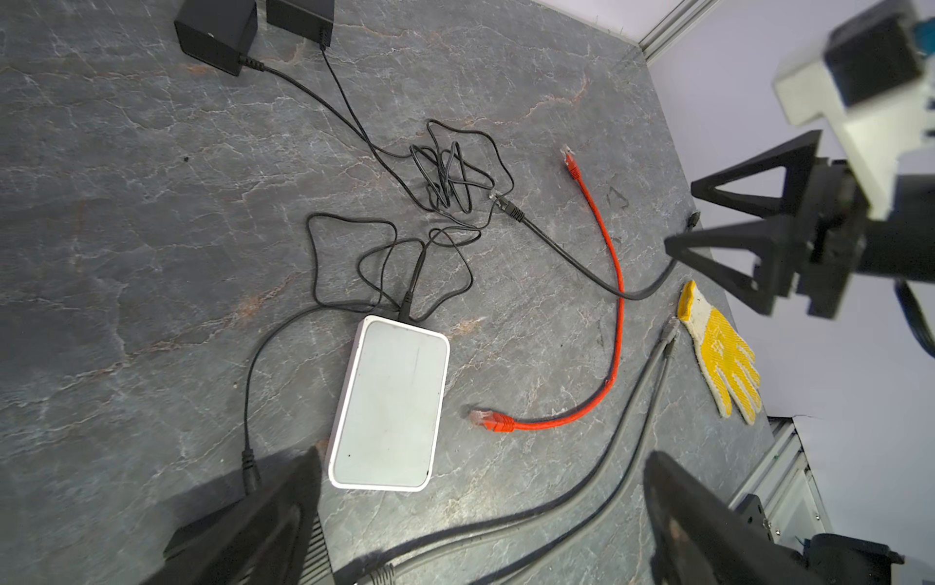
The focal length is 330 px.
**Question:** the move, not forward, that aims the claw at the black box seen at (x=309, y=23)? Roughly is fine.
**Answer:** 131mm to the left / 149mm up

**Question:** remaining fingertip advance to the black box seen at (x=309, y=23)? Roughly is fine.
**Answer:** 275mm

